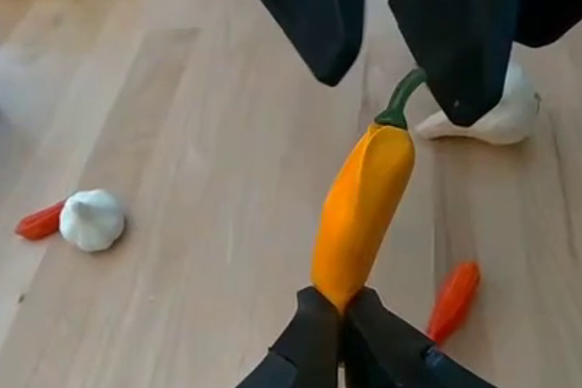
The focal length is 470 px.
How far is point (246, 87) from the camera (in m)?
0.35
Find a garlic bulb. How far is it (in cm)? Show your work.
Pixel: (91, 223)
Edges: (60, 220), (123, 220)
Size in pixels = 123 - 60 = 63 px
Actual size: about 3.5 cm
Distance from the camera = focal length * actual size / size in pixels = 470 * 3.5 / 63 = 26.1 cm
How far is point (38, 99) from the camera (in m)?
0.37
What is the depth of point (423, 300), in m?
0.24
